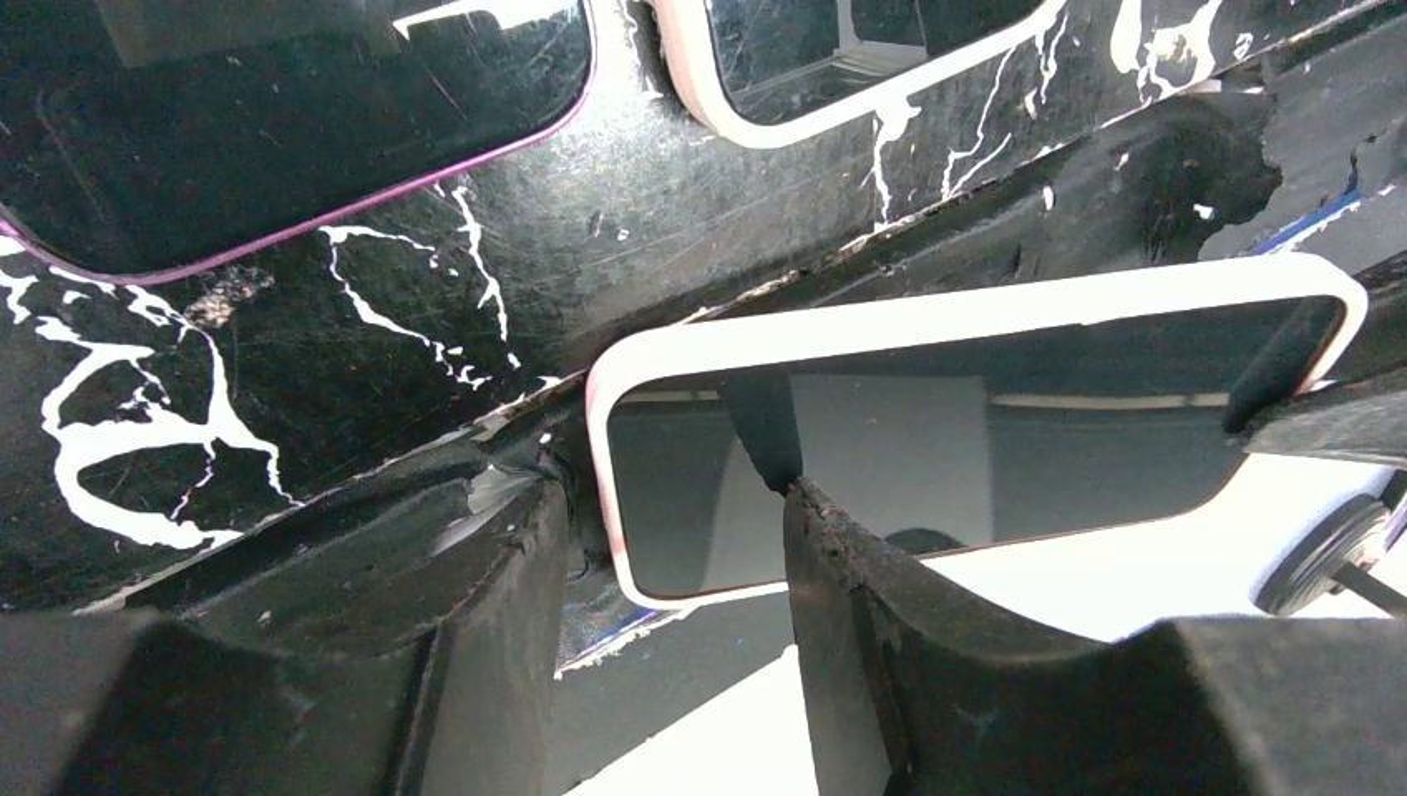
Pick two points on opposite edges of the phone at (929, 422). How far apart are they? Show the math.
Physical size ≈ 15.4 cm
Endpoints: (600, 481), (1342, 350)
Apparent size = √((1342 - 600)² + (481 - 350)²) = 753 px
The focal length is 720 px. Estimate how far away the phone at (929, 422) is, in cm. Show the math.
Depth = focal length · physical size / apparent size = 720 · 15.4 / 753 = 14.7 cm
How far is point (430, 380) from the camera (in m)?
0.117
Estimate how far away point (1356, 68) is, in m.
0.208
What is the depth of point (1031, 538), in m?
0.179
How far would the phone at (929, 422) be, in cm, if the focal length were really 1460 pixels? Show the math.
Depth = focal length · physical size / apparent size = 1460 · 15.4 / 753 = 29.9 cm
